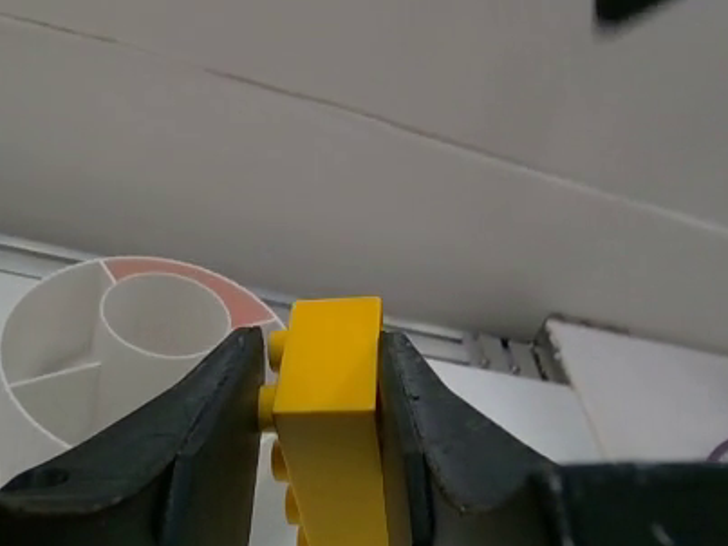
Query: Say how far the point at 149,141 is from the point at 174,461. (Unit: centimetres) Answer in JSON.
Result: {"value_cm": 49.1}
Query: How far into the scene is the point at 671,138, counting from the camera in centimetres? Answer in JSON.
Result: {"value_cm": 58.0}
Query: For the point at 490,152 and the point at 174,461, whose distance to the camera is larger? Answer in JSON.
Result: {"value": "point at 490,152"}
